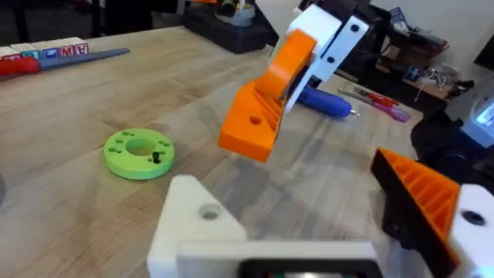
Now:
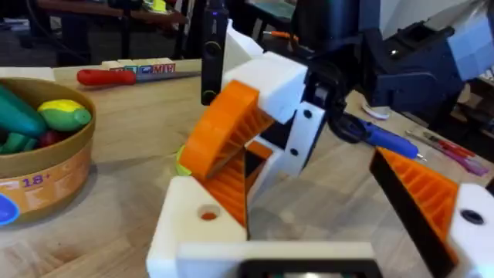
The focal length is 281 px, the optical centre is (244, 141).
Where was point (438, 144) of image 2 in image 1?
[367, 97]
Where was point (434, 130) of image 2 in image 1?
[363, 85]
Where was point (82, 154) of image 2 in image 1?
out of view
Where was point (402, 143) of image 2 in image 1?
[336, 101]
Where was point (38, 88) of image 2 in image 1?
out of view
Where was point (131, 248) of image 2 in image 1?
[62, 264]
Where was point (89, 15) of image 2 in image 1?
out of view
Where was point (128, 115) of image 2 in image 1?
[36, 110]
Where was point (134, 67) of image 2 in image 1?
[35, 52]
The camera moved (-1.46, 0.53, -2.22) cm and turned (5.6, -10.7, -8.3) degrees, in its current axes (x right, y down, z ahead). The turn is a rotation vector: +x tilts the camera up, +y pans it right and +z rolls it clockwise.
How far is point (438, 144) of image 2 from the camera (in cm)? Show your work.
In image 1: (367, 97)
Lens distortion: small
Without the rotation = (367, 97) rotated by (-5.6, 10.7, 8.3) degrees = (438, 146)
Disparity in y = 146 - 144 = 2 px, too small to triangulate
Depth by eye: about 75.1 cm
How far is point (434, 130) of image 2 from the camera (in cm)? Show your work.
In image 1: (363, 85)
Lens distortion: small
Without the rotation = (363, 85) rotated by (-5.6, 10.7, 8.3) degrees = (435, 132)
Disparity in y = 132 - 130 = 2 px, too small to triangulate
Depth by eye: about 154.3 cm
